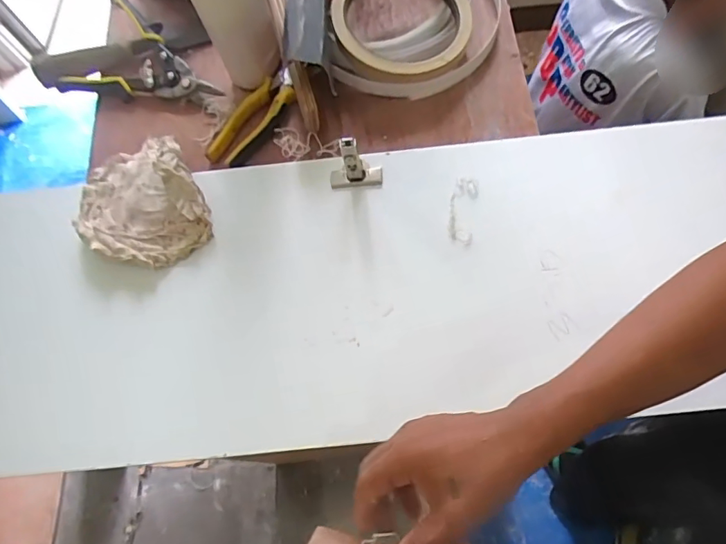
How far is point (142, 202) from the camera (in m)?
0.548
